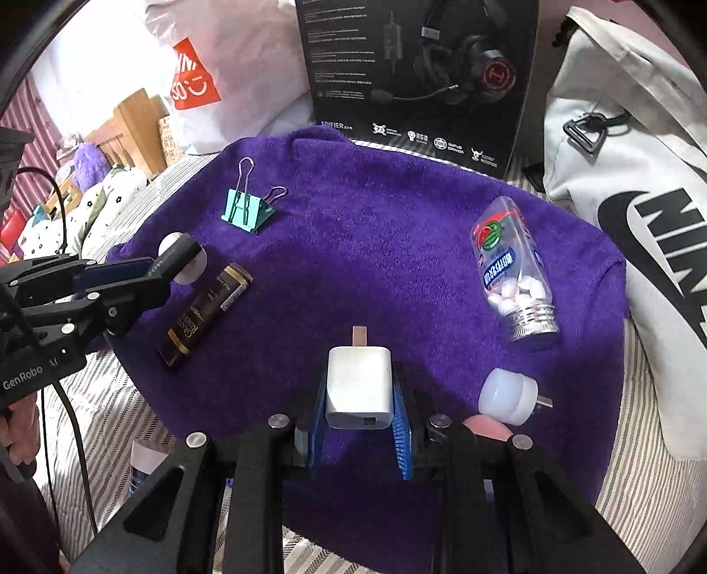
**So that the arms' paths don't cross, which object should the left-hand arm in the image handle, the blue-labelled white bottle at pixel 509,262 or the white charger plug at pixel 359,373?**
The white charger plug.

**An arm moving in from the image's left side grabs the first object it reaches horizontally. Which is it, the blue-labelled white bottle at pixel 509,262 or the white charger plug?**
The white charger plug.

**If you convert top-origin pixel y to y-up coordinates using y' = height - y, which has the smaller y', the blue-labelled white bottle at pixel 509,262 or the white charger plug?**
The white charger plug.

